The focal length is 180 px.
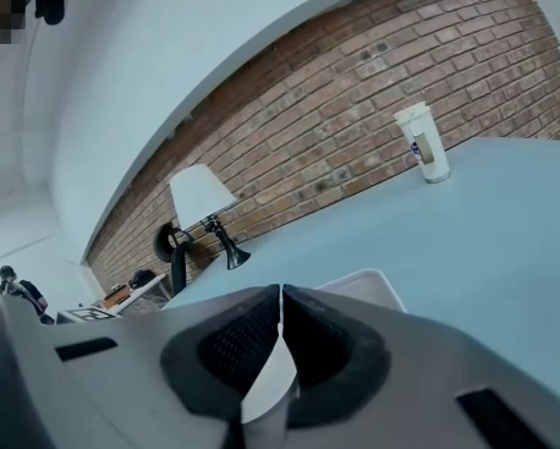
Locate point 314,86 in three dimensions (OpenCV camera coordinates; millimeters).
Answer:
(131, -512, 565)

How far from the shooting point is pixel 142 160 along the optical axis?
893 mm

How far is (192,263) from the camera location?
45.74 inches

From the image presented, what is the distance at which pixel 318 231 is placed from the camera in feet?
1.80

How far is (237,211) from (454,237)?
0.82m

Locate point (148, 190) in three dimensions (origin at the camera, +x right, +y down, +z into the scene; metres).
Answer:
(-0.877, -0.202, 1.072)

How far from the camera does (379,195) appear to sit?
1.743 feet

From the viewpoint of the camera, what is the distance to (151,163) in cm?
97.5

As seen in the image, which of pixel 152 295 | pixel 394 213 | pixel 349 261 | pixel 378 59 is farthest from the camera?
pixel 152 295

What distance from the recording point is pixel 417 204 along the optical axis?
352 mm

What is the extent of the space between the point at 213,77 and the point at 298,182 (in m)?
0.56

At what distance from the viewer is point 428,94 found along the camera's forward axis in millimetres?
444

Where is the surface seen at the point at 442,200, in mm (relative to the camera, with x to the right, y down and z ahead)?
(332, -38, 303)

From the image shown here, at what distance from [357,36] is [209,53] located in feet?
1.87

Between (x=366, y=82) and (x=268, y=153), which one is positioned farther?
(x=268, y=153)

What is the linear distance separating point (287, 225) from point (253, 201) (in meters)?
0.20

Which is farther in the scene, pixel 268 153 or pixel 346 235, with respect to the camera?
pixel 268 153

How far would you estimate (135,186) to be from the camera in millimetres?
1110

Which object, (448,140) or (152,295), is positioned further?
(152,295)

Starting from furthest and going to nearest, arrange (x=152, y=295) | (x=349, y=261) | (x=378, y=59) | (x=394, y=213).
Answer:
(x=152, y=295)
(x=378, y=59)
(x=394, y=213)
(x=349, y=261)

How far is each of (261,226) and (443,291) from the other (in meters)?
0.77

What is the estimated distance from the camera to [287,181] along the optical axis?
75.1cm

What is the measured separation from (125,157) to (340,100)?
1186 mm
